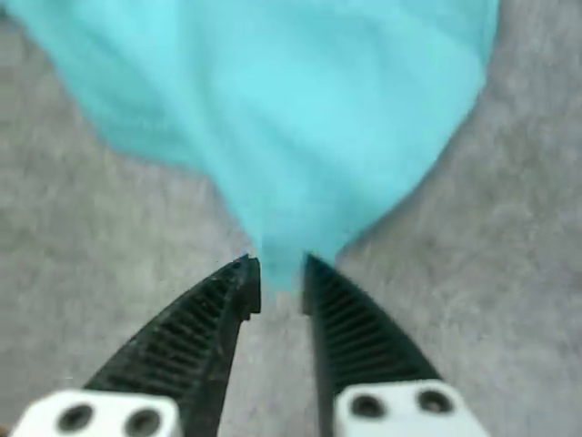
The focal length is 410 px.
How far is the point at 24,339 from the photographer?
0.172 meters

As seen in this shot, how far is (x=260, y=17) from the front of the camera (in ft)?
0.393

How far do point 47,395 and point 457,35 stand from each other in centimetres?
21.3

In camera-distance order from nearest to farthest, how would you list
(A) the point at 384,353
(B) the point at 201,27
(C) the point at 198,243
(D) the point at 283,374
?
(A) the point at 384,353 → (B) the point at 201,27 → (C) the point at 198,243 → (D) the point at 283,374

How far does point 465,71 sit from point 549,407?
0.150 metres

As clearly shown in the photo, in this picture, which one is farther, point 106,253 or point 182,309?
point 106,253

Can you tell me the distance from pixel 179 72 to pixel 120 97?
0.024m

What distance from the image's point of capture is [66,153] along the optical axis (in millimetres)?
141

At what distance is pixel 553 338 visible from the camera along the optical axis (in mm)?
164

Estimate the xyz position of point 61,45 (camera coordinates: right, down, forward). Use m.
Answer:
(-0.069, -0.052, 0.128)

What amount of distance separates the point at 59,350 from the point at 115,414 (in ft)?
0.404

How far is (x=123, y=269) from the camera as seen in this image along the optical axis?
0.518 ft

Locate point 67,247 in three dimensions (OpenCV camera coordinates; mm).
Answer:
(-81, 12, 155)

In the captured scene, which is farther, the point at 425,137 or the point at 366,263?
the point at 366,263

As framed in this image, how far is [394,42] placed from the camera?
120 millimetres

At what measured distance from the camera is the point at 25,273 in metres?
0.160

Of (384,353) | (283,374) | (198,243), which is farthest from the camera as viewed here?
(283,374)

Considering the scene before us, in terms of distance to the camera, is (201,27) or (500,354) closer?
(201,27)

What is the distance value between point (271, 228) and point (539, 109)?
93 mm

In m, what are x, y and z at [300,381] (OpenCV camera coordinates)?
(0.006, 0.071, 0.177)

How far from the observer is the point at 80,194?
147mm

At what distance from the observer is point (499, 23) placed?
0.122m

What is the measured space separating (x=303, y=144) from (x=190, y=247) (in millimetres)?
59
